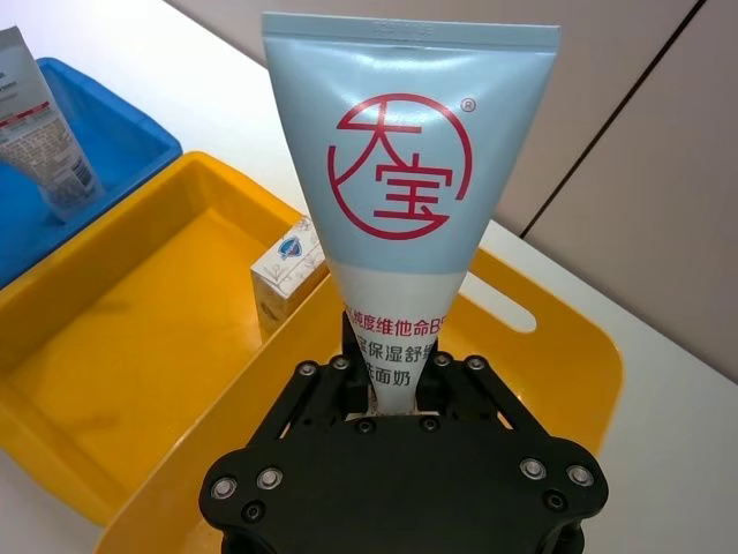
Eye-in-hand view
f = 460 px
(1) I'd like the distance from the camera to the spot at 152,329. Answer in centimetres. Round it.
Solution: The spot at 152,329 sits about 38 centimetres away.
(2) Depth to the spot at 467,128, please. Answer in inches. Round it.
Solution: The depth is 4 inches.
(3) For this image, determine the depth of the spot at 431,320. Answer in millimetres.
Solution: 142 millimetres from the camera.
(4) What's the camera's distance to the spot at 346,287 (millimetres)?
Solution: Somewhere near 139 millimetres.
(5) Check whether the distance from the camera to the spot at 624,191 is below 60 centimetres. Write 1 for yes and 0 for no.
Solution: 1
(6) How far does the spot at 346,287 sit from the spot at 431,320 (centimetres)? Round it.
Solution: Around 3 centimetres, point to point.
